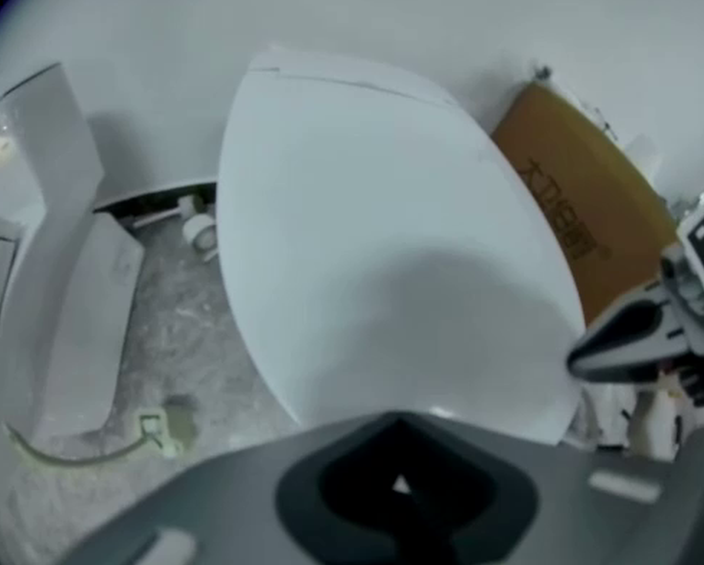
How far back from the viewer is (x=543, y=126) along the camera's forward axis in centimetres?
41.4

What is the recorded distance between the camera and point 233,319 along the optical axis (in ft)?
1.875

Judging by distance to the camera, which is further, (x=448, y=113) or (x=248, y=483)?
(x=448, y=113)

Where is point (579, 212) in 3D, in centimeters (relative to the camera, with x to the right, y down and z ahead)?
(56.0, -20.2, 35.9)

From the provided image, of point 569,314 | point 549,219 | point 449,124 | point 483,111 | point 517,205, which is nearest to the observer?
point 569,314

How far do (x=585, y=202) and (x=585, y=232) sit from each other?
80 mm

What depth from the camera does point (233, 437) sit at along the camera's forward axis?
43.1 cm

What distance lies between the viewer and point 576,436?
45.2 centimetres

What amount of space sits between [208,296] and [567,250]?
1.000 metres

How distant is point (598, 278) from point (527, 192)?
360 millimetres

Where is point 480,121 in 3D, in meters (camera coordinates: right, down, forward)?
(0.411, -0.579, 0.587)

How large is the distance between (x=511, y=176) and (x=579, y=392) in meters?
0.304

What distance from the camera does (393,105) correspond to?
0.863ft

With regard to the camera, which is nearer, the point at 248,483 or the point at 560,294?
the point at 248,483

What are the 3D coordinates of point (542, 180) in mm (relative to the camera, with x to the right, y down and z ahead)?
(527, -317, 455)

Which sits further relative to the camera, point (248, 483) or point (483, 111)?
point (483, 111)

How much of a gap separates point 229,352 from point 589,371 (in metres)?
0.673

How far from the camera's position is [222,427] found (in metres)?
0.437

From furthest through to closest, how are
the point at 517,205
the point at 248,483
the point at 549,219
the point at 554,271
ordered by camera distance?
1. the point at 549,219
2. the point at 517,205
3. the point at 554,271
4. the point at 248,483

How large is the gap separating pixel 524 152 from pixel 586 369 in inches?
27.99

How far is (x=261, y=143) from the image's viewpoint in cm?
16.9

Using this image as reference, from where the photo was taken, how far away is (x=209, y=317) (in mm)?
560

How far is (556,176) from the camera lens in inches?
16.06
